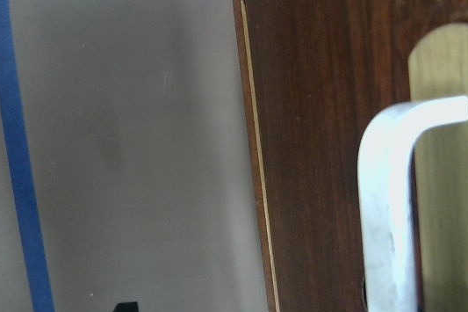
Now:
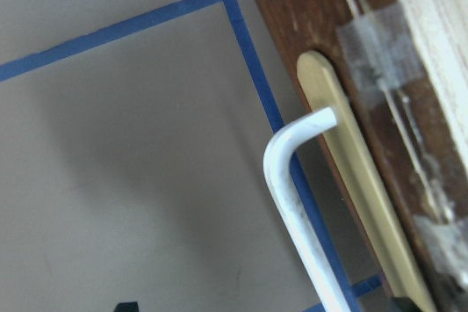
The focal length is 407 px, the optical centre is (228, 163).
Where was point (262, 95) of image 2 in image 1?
[12, 131]
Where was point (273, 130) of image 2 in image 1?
[14, 182]
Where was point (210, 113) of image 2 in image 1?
out of view
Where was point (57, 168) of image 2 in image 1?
out of view
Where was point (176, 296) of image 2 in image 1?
out of view
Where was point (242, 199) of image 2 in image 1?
out of view
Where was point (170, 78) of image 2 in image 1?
out of view
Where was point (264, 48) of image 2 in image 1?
[32, 71]
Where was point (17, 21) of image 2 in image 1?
out of view
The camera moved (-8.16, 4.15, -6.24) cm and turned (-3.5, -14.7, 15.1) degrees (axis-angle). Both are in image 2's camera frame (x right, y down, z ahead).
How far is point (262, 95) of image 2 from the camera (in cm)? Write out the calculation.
Same point in image 1: (12, 131)
Lens distortion: small
With the camera's turn undone = (12, 131) rotated by (3.5, 14.7, -15.1) degrees = (127, 150)
Shift in x = 127 - 262 = -135 px
Pixels from centre = 127 - 228 = -101 px
Depth = (focal length * move right - pixels from centre * move ahead) / shift = (407 * (-8.16) - (-101) * (-6.24)) / (-135) = (-3321.12 - 630.24) / (-135) = -3951.36 / (-135) = 29.3 cm
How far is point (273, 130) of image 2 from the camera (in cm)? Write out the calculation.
Same point in image 1: (14, 182)
Lens distortion: small
With the camera's turn undone = (14, 182) rotated by (3.5, 14.7, -15.1) degrees = (141, 194)
Shift in x = 141 - 273 = -132 px
Pixels from centre = 141 - 228 = -87 px
Depth = (focal length * move right - pixels from centre * move ahead) / shift = (407 * (-8.16) - (-87) * (-6.24)) / (-132) = (-3321.12 - 542.88) / (-132) = -3864 / (-132) = 29.3 cm
